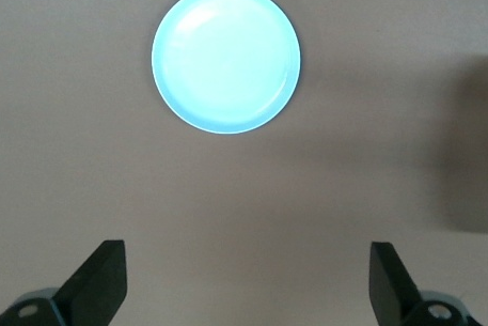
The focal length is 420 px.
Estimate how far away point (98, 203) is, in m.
0.56
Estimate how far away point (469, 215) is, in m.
0.60
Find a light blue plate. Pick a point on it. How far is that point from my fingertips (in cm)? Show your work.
Where the fingertips would meet: pixel (247, 264), depth ≈ 16.4 cm
Light blue plate: pixel (225, 55), depth ≈ 53.1 cm
Forward = object depth − fingertip depth = 53.1 − 16.4 = 36.7 cm
Right of the fingertips ≈ -5.1 cm
Down from the fingertips ≈ -13.0 cm
Distance = √(forward² + right² + down²) = √(36.7² + (-5.1)² + (-13.0)²) = 39.3 cm
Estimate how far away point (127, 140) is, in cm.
54.5
